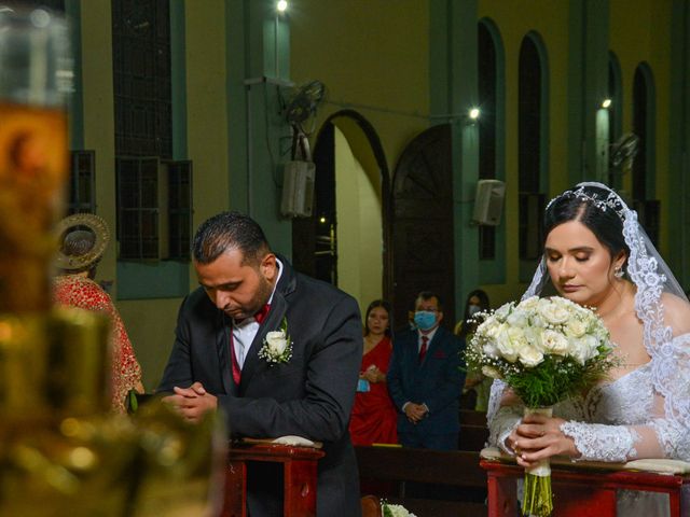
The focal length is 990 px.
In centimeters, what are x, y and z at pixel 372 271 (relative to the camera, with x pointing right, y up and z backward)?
(41, -20, -1477)

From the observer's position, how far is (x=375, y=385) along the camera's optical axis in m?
8.27

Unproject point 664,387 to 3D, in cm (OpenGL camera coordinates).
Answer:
(109, -44, -338)

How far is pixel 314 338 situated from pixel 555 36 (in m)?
15.9

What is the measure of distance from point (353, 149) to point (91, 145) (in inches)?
220

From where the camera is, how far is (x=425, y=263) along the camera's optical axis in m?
14.9

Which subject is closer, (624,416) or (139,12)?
(624,416)

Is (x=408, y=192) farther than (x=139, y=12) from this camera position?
Yes

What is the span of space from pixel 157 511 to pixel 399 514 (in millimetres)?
4909

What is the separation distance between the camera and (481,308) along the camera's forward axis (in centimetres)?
1056

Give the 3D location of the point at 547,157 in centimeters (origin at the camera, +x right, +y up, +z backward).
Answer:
(363, 181, -1781)

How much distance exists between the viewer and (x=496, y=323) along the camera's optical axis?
3.15m

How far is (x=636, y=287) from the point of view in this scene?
3648 millimetres

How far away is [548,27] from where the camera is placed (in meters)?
18.0

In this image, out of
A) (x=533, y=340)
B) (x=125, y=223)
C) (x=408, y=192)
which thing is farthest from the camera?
(x=408, y=192)

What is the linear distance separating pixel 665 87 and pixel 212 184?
13632 mm

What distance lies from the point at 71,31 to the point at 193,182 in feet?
6.94

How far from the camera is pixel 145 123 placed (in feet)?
34.2

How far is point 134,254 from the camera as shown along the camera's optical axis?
33.1 ft

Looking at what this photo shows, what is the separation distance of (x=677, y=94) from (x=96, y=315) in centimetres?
2235

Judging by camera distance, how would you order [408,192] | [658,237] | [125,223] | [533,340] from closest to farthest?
[533,340] → [125,223] → [408,192] → [658,237]

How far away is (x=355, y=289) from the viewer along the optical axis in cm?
1477

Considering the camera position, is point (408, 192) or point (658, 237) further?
point (658, 237)
